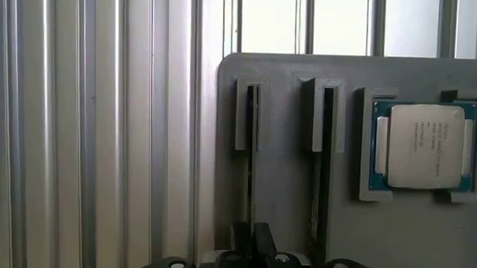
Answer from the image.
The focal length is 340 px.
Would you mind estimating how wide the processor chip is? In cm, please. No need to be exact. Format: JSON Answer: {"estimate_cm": 4}
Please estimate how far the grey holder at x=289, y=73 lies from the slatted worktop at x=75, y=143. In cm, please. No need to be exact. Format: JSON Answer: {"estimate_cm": 12}
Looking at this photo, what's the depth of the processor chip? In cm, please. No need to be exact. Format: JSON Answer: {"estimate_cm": 17}
